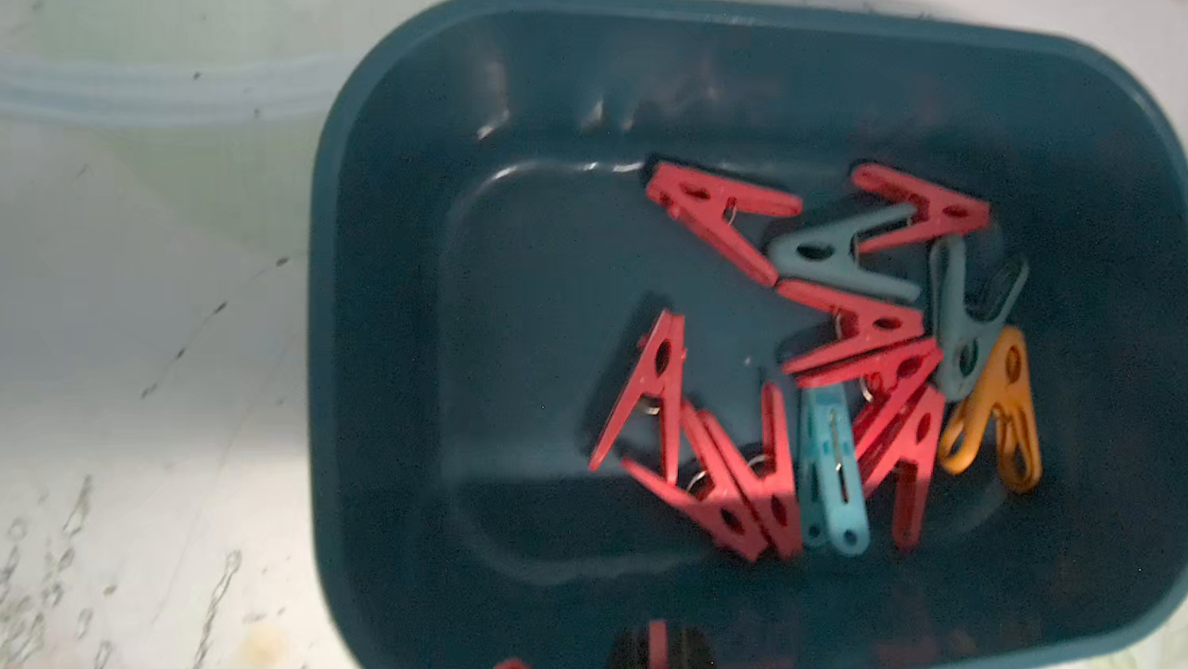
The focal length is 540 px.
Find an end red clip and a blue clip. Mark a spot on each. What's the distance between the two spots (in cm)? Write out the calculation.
End red clip: at (661, 362), depth ≈ 18.9 cm
Blue clip: at (831, 505), depth ≈ 17.8 cm
Difference in the image plane ≈ 7.1 cm
Depth difference = 18.9 − 17.8 = 1.1 cm
Straight-line distance = √(difference in the image plane² + depth difference²) = √(7.1² + 1.1²) = 7.2 cm
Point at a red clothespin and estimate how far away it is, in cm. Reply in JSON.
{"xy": [699, 195], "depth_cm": 19.5}
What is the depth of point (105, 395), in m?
0.162
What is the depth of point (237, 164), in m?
0.173
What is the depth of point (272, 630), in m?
0.167
